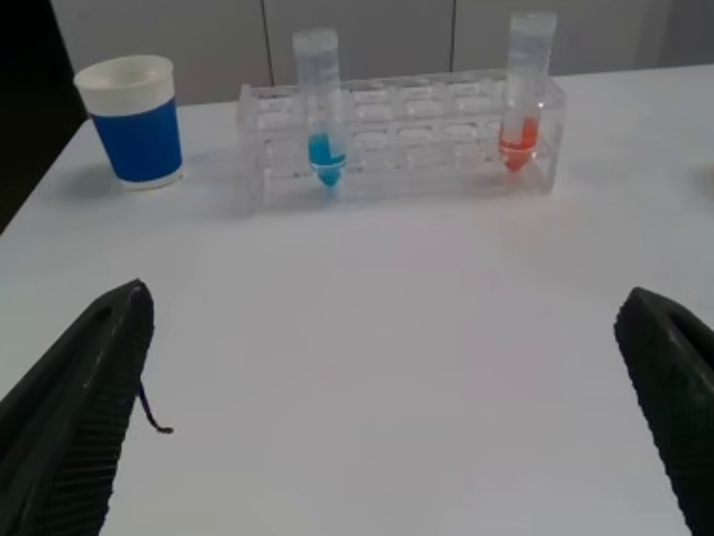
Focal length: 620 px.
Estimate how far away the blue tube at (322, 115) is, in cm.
43.8
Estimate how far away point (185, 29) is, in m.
1.237
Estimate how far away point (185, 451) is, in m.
0.311
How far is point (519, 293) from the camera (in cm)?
38.5
